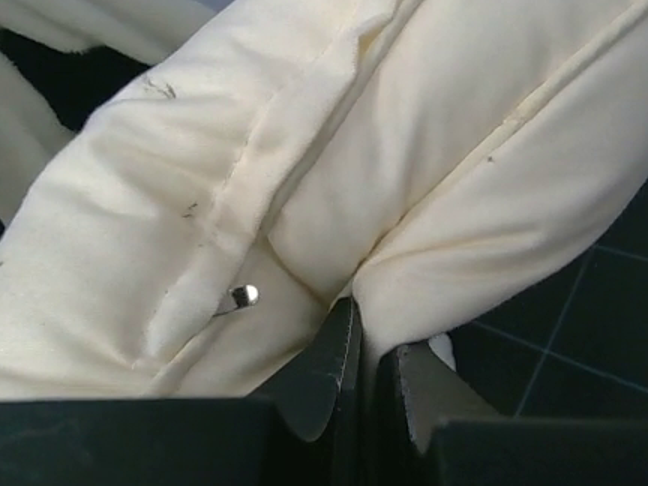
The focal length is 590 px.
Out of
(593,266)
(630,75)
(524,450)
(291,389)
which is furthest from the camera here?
(593,266)

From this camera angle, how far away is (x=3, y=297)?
0.415ft

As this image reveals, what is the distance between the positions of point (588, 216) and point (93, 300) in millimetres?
103

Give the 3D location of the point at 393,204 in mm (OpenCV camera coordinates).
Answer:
(15, -8, 124)

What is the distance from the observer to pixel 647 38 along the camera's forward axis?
4.48 inches

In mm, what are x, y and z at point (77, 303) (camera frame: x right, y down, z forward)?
(-49, 12, 122)

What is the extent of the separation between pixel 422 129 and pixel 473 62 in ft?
0.055

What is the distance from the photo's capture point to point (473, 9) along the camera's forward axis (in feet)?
0.380

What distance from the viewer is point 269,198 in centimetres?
12.6

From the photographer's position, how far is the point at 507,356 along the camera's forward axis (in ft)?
1.717

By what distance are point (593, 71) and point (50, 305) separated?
119 millimetres

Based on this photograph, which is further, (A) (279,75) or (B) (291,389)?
(A) (279,75)

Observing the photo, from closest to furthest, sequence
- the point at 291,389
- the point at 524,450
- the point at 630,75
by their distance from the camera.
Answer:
the point at 524,450 → the point at 291,389 → the point at 630,75

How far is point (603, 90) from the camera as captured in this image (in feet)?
0.375

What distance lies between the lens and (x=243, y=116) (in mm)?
130

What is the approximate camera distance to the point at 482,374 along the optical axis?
1.746 feet

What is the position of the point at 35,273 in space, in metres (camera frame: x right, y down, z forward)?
(-0.059, 0.006, 0.126)

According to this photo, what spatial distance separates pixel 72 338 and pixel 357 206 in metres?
0.062

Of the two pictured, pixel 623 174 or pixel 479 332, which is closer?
pixel 623 174

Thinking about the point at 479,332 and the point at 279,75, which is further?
the point at 479,332

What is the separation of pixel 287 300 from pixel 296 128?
0.038 meters

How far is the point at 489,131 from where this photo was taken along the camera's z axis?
0.391ft

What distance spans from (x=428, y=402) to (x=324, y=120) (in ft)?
0.213
